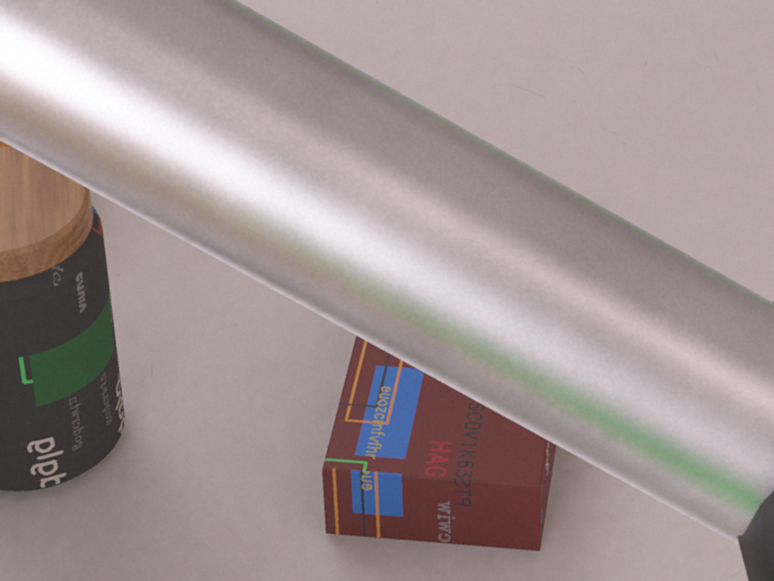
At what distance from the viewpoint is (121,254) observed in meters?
1.246

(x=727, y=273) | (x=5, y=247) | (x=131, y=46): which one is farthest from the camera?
(x=727, y=273)

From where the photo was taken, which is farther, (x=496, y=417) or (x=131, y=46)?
(x=496, y=417)

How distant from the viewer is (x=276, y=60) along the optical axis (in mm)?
573

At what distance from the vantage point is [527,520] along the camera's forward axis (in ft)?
3.510

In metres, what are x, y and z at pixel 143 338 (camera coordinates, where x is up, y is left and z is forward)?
(-0.021, 0.109, 1.196)

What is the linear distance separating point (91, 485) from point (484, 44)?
375 mm

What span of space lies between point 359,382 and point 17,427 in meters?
0.142

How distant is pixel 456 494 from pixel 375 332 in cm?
48.7

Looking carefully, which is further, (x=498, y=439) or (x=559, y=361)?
(x=498, y=439)

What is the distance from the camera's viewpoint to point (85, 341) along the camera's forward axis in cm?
108.3

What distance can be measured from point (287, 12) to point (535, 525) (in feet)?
1.412

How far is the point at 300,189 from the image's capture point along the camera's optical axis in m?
0.569

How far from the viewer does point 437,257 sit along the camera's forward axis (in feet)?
1.880

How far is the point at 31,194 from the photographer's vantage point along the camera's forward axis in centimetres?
107.0

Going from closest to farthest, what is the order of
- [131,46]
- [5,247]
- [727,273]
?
[131,46] < [5,247] < [727,273]

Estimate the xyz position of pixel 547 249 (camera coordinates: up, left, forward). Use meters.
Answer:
(0.009, -0.035, 0.578)

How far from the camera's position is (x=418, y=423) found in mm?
1090

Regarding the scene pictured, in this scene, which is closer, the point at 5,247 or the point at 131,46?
the point at 131,46

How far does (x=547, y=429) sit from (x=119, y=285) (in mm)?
654

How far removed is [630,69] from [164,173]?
0.810 m

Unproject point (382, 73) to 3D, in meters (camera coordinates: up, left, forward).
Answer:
(0.111, 0.002, 1.361)

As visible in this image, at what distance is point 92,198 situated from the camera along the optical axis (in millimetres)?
1282
